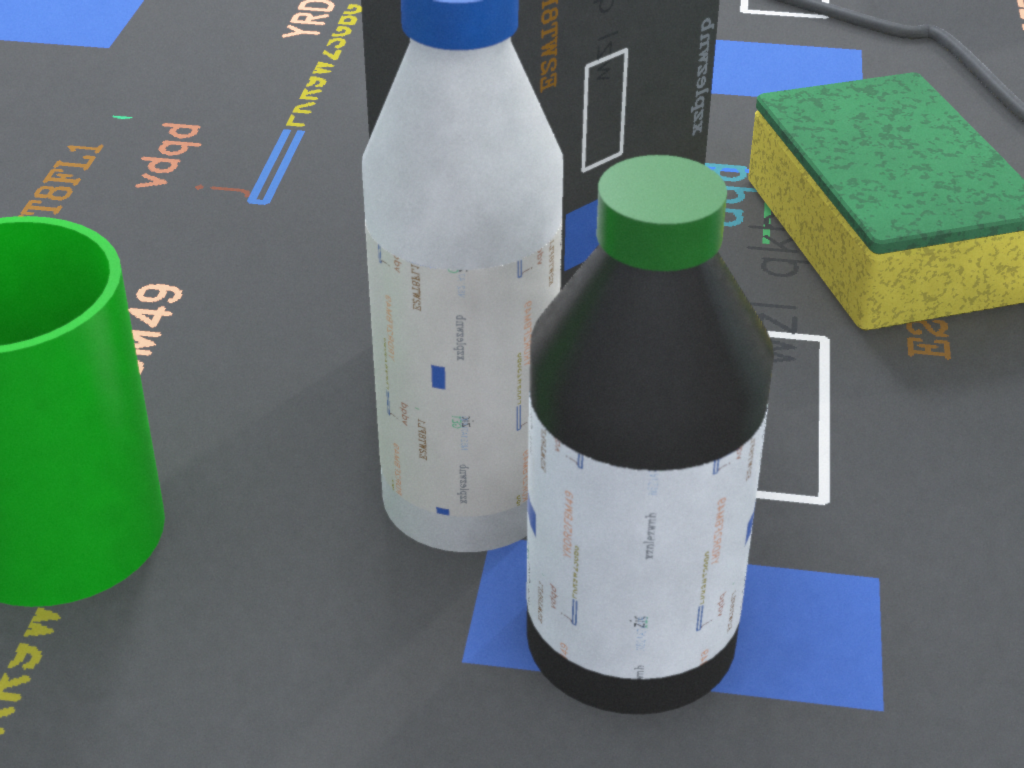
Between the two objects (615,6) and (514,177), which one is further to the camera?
(615,6)

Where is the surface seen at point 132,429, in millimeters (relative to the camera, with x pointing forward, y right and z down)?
(474, -110, 13)

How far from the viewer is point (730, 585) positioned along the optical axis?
0.438 m

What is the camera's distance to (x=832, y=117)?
633mm

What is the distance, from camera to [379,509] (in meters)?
0.519

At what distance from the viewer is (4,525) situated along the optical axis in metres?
0.465

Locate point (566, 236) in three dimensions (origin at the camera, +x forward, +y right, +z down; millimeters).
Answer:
(535, 18, -48)

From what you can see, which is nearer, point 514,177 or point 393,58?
point 514,177

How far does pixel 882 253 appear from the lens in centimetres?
57.0

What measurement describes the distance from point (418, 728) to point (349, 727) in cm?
1.9

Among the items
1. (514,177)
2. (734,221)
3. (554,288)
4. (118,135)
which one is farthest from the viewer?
(118,135)

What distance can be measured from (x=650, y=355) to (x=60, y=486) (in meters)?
0.179

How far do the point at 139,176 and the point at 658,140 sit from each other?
240 millimetres

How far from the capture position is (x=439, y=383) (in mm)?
463

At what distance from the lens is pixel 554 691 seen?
46.1 centimetres

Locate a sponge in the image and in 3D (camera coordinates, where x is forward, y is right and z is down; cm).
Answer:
(891, 198), at (58.8, 13.6, -6.6)

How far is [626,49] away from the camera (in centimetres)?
50.9
